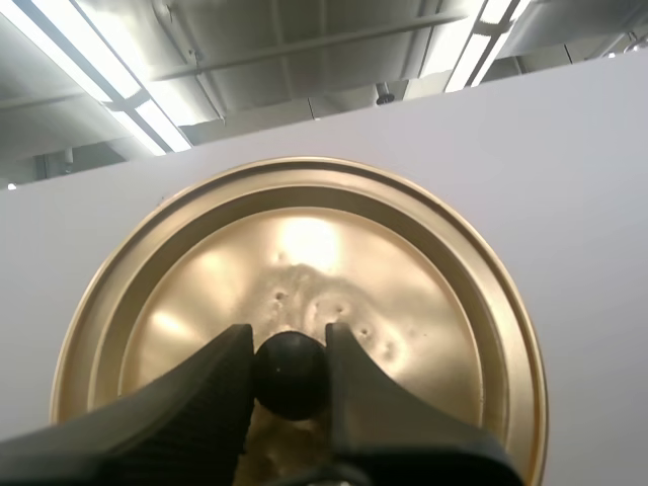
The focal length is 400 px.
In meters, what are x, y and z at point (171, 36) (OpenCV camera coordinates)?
(-0.715, -0.920, 1.748)

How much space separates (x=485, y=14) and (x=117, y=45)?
5.273 ft

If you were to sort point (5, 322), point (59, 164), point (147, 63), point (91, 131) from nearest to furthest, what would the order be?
point (5, 322), point (147, 63), point (91, 131), point (59, 164)

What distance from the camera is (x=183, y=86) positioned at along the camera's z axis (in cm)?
208.0

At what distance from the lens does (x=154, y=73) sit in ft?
6.400

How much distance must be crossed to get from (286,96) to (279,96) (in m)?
0.036

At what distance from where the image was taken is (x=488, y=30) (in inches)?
67.33

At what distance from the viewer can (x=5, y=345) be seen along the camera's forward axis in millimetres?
284

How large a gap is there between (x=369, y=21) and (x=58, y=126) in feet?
6.030

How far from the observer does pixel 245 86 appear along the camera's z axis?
85.39 inches

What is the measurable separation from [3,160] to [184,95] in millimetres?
1365

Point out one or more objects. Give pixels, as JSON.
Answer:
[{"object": "golden lid", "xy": [304, 243]}]

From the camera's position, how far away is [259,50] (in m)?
1.913

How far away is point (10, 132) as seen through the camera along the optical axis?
2.234m

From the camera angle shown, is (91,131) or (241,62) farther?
(91,131)

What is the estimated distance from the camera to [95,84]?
1.955 meters

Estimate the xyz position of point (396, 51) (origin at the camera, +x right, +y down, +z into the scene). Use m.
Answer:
(0.340, -0.998, 2.046)

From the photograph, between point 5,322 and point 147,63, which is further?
point 147,63
